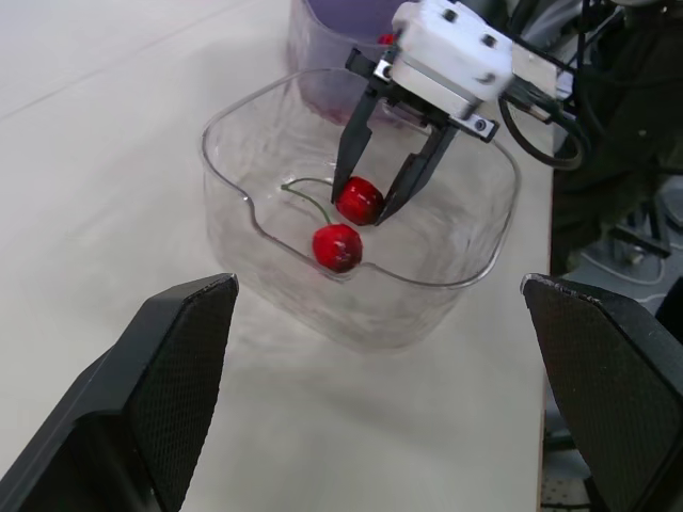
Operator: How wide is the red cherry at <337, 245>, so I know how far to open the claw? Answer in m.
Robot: 0.030m.
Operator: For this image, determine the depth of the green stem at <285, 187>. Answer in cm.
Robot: 30.6cm.
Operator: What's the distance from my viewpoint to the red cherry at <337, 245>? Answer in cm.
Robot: 25.2cm.
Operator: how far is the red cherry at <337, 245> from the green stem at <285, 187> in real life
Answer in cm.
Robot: 8.0cm.
